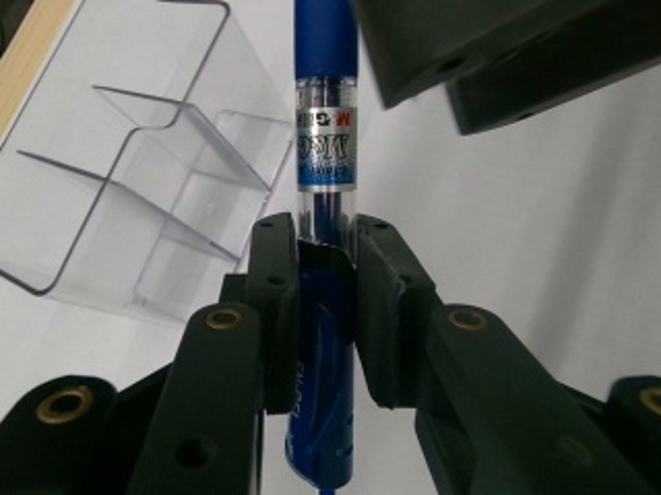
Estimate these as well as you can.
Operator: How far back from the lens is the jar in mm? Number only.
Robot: not in frame
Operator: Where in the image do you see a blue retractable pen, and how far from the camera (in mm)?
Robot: (x=325, y=155), 93 millimeters
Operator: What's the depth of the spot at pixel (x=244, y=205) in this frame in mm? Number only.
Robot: 221
